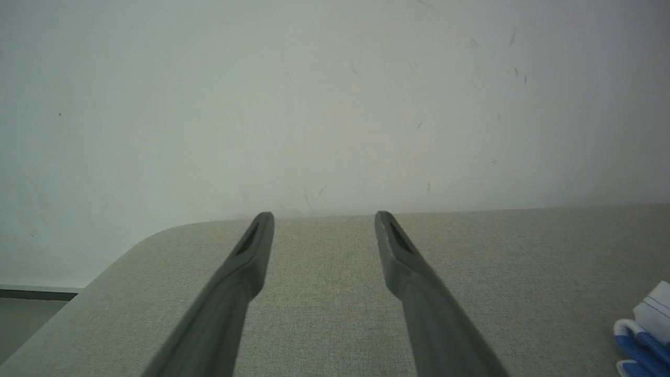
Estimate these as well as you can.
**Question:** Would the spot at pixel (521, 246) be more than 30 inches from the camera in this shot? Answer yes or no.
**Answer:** no

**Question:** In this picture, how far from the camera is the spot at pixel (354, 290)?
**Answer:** 11 inches

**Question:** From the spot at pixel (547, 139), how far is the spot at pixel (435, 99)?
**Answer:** 9 inches

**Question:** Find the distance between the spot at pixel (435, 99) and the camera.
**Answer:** 18 inches

